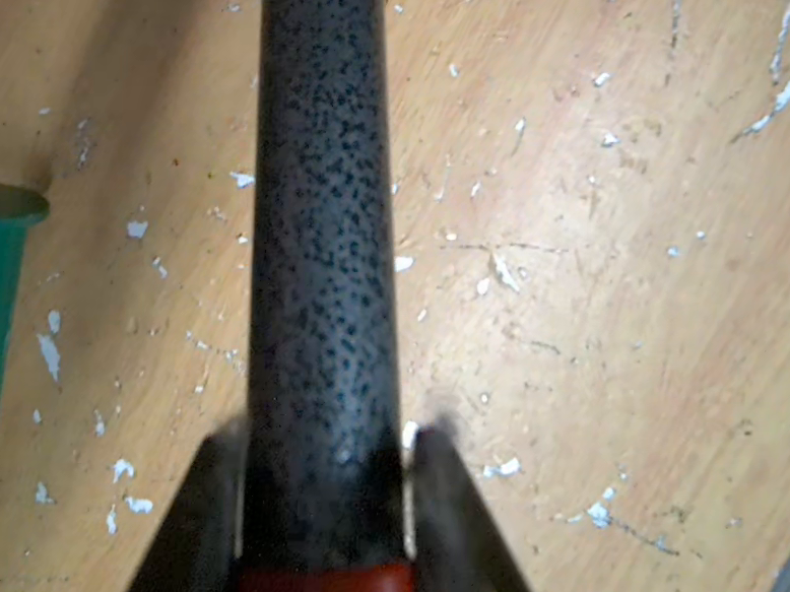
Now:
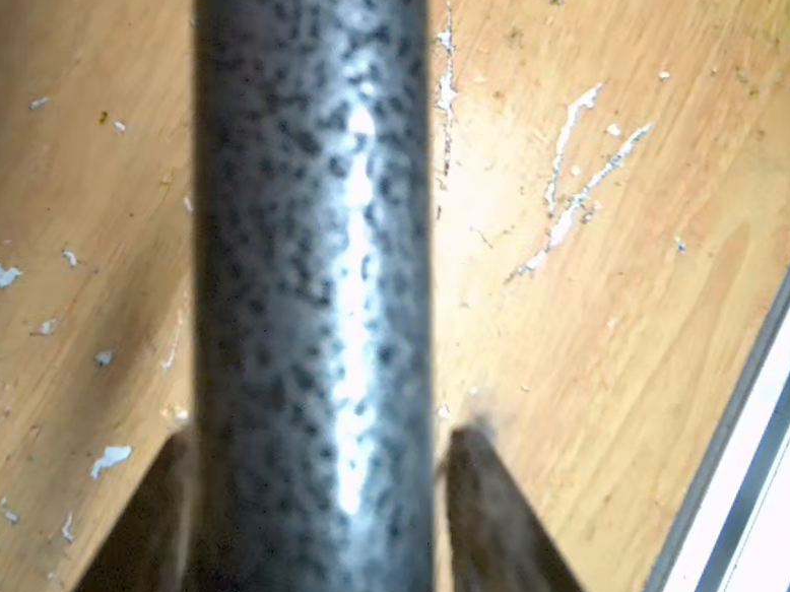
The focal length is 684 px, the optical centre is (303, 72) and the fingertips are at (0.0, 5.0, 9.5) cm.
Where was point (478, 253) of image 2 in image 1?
[704, 115]
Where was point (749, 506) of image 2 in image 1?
out of view
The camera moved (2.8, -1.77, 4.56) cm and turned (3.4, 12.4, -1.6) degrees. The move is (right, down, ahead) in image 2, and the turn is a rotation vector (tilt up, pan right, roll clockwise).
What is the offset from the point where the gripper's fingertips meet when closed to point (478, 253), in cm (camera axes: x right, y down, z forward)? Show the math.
In image 1: (704, 115)
Lens distortion: small, but non-square pixels can throw off triangulation
Depth by eye ≈ 18.5 cm
Right of the camera ≈ 4.7 cm
Down from the camera ≈ 4.6 cm
Offset = (right, down, depth) − fingertips = (4.7, 4.6, 18.5) − (0.0, 5.0, 9.5) = (4.7, -0.4, 9.0) cm
Between the fingers? no
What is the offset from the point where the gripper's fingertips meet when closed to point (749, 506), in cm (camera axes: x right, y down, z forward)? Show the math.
In image 1: out of view, so can't triangulate
Depth by eye ≈ 20.3 cm
Right of the camera ≈ 13.3 cm
Down from the camera ≈ 12.1 cm
Offset = (right, down, depth) − fingertips = (13.3, 12.1, 20.3) − (0.0, 5.0, 9.5) = (13.3, 7.1, 10.8) cm
Between the fingers? no
